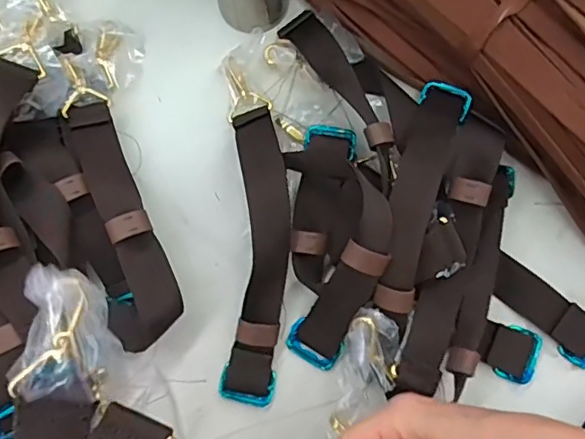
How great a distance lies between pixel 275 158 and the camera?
1.470 ft

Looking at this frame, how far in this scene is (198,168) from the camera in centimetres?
50.4

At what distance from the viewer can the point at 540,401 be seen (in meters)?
0.446

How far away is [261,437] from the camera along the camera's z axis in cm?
44.6

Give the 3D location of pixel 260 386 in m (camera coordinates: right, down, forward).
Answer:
(-0.026, 0.137, 0.450)

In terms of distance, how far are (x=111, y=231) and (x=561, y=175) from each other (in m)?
0.368

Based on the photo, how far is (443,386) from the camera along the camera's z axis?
17.22 inches

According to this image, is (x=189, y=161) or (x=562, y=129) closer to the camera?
(x=562, y=129)

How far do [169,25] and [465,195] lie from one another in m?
0.328

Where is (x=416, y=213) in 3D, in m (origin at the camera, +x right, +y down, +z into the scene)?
(0.096, -0.004, 0.426)

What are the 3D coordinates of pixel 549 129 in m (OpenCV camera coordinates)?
(0.206, -0.072, 0.436)

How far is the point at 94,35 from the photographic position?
20.76 inches

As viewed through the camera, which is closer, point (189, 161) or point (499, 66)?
point (499, 66)

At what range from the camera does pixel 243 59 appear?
511 millimetres

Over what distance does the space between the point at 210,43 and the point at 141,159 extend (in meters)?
0.136

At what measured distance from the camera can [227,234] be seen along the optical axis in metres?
0.487

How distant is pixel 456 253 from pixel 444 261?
12 mm

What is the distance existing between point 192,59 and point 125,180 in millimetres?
152

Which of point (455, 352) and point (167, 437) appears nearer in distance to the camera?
point (167, 437)

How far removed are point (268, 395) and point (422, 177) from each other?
0.713ft

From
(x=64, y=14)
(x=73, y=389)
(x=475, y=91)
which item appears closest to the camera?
(x=73, y=389)

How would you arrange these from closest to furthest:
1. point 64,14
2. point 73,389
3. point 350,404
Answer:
1. point 73,389
2. point 350,404
3. point 64,14

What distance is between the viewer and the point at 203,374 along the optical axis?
447 millimetres
